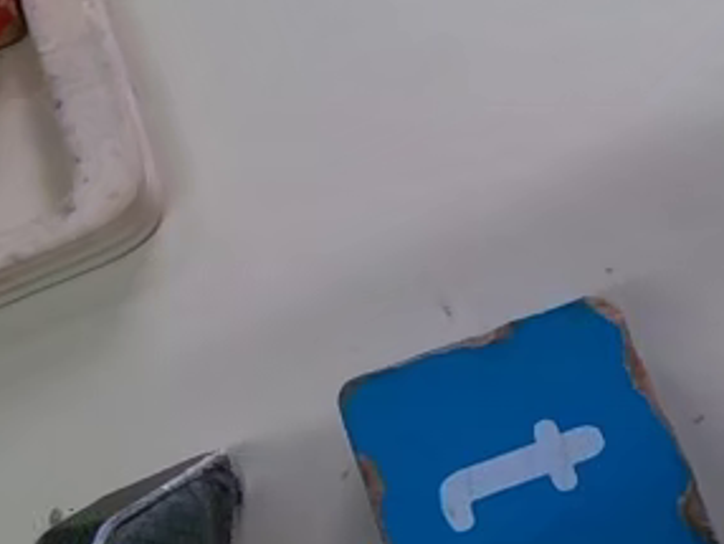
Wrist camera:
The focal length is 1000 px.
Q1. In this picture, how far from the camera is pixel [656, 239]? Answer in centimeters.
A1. 12

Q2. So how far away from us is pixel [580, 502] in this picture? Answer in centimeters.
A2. 9

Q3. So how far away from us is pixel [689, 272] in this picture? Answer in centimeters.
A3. 11

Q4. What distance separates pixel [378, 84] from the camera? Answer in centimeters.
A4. 13

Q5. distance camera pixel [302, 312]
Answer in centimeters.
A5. 12

